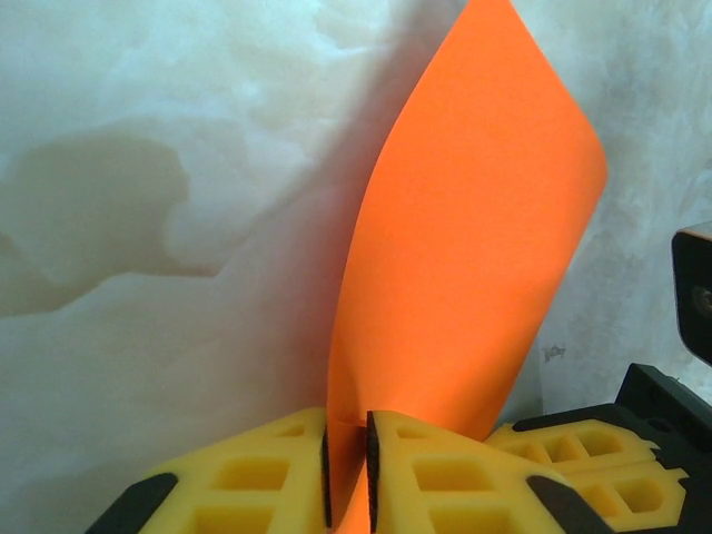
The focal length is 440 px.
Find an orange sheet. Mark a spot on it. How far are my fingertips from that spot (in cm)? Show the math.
Where the fingertips would meet: at (352, 430), depth ≈ 9.4 cm
Orange sheet: at (485, 186), depth ≈ 12.0 cm
Forward = object depth - fingertip depth = 12.0 - 9.4 = 2.6 cm
Right of the fingertips ≈ 3.7 cm
Down from the fingertips ≈ -5.8 cm
Total distance = √(forward² + right² + down²) = √(2.6² + 3.7² + (-5.8)²) = 7.4 cm
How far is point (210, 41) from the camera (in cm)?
7.7
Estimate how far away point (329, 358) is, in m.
0.10
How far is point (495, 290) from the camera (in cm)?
13.2
